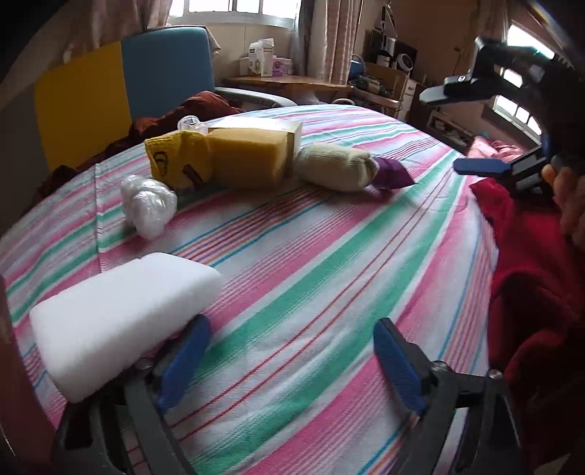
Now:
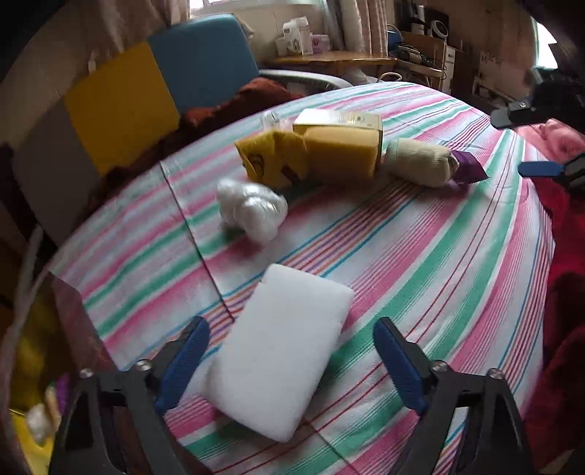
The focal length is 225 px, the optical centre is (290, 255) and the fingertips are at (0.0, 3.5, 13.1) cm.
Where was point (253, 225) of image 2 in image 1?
[138, 218]
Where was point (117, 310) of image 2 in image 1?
[27, 297]
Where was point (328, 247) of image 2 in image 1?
[212, 245]
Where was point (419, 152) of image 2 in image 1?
[331, 153]
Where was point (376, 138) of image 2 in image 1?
[283, 138]
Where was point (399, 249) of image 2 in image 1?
[291, 250]
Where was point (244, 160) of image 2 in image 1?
[150, 159]
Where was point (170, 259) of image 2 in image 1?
[75, 251]
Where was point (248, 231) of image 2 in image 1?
[135, 224]
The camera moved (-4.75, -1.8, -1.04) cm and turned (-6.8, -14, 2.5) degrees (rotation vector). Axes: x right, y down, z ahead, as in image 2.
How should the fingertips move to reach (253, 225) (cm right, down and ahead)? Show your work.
Same point in image 1: (138, 218)
Lens distortion: too large to triangulate
Depth ≈ 16.2 cm
Right of the camera = (x − centre x) × depth ÷ focal length = (253 − 290) × 16.2 ÷ 225 = -2.7 cm
Down from the camera = (y − centre y) × depth ÷ focal length = (225 − 255) × 16.2 ÷ 225 = -2.2 cm
From the fingertips = (right, down, depth) − fingertips = (-2.7, -2.2, 16.2) − (0.0, 3.5, 13.1) = (-2.7, -5.7, 3.1) cm
Is that point where the fingertips would close? no
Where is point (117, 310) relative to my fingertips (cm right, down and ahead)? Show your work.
Same point in image 1: (27, 297)
Lens distortion: too large to triangulate
Depth ≈ 16.3 cm
Right of the camera ≈ -16.5 cm
Down from the camera ≈ 5.2 cm
From the fingertips = (right, down, depth) − fingertips = (-16.5, 5.2, 16.3) − (0.0, 3.5, 13.1) = (-16.5, 1.7, 3.2) cm
Is that point where the fingertips would close? no
